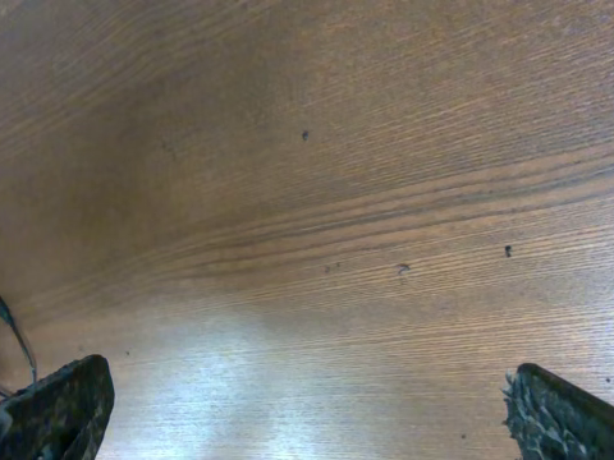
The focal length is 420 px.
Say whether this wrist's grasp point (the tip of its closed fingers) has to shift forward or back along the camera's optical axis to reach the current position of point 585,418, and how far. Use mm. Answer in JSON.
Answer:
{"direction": "back", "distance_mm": 26}

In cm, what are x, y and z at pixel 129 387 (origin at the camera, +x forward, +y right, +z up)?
(42.5, -18.1, -16.1)

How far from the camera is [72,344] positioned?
44.6 centimetres

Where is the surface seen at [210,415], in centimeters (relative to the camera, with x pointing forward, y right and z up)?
(38.7, -9.0, -17.4)

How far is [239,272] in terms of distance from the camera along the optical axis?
0.331 meters

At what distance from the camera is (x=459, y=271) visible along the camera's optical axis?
26.0cm

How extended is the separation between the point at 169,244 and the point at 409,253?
202 millimetres

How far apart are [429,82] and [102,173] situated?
0.281m

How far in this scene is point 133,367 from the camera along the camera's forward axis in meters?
0.414

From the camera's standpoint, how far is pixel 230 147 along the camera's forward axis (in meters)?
0.306

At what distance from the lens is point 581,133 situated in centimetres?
21.6

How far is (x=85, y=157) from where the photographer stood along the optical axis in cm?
36.9

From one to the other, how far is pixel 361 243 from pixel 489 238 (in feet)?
0.266

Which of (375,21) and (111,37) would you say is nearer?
(375,21)

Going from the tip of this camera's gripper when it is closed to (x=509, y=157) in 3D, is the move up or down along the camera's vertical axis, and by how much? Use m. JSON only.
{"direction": "up", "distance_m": 0.076}

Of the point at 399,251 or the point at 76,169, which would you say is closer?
the point at 399,251

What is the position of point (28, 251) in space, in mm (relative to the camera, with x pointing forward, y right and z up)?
(436, -290, -22)

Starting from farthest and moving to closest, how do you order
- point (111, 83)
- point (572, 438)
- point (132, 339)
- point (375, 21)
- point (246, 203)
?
1. point (132, 339)
2. point (111, 83)
3. point (246, 203)
4. point (375, 21)
5. point (572, 438)

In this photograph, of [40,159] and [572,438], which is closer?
[572,438]

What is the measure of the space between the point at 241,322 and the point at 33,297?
10.42 inches

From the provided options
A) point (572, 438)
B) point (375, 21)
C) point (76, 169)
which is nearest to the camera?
point (572, 438)

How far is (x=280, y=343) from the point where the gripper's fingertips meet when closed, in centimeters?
24.5

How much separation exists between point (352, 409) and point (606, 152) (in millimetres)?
243

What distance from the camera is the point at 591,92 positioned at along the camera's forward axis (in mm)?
210

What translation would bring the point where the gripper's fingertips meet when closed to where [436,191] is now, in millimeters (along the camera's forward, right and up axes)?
(160, 78, 59)

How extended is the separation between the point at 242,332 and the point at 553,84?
278 mm

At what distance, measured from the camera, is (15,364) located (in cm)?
50.2
